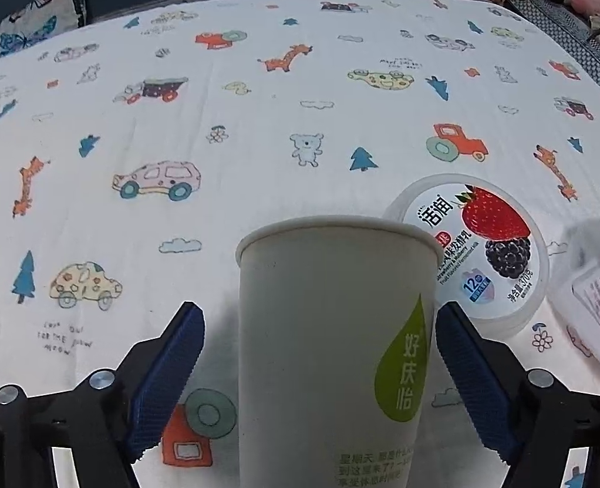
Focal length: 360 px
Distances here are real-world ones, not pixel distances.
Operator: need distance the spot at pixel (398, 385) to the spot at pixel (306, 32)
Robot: Roughly 297mm.
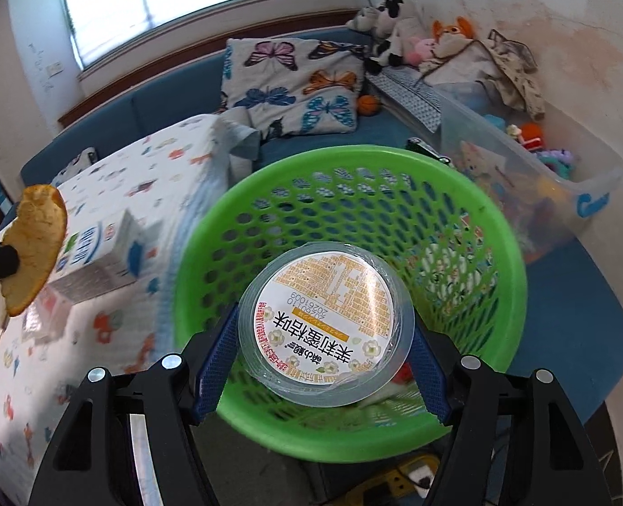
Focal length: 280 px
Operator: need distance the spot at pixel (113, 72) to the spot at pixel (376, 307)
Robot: Roughly 2254mm.
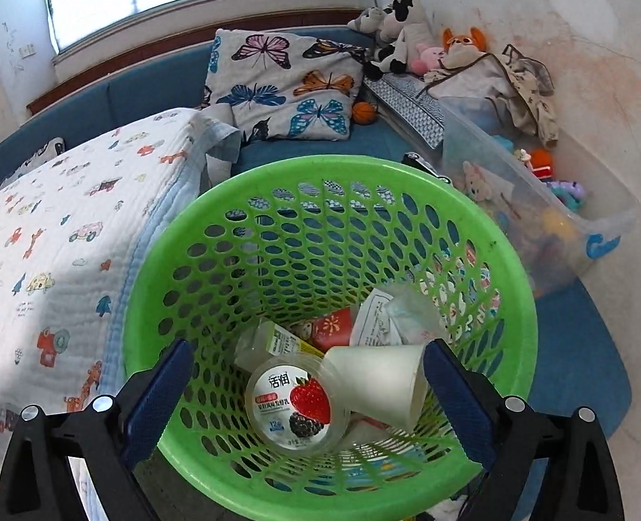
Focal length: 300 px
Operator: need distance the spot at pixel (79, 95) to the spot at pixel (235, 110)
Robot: Roughly 801mm.
